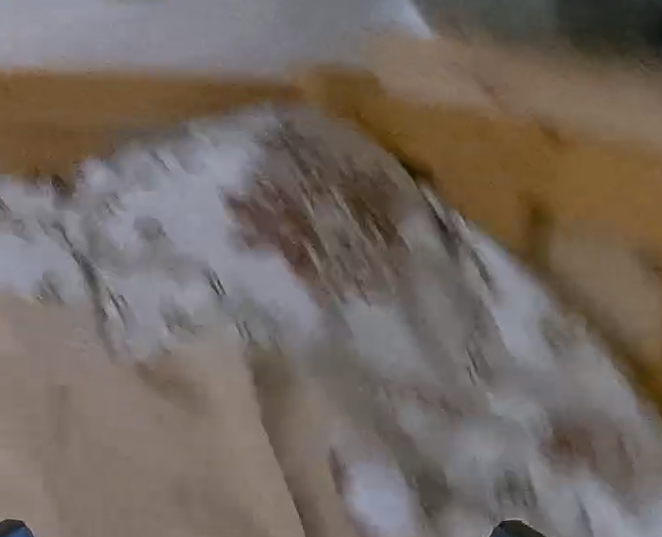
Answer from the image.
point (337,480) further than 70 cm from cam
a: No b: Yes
a
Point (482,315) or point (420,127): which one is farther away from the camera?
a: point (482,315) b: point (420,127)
b
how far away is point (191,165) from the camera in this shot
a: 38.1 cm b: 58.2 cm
b
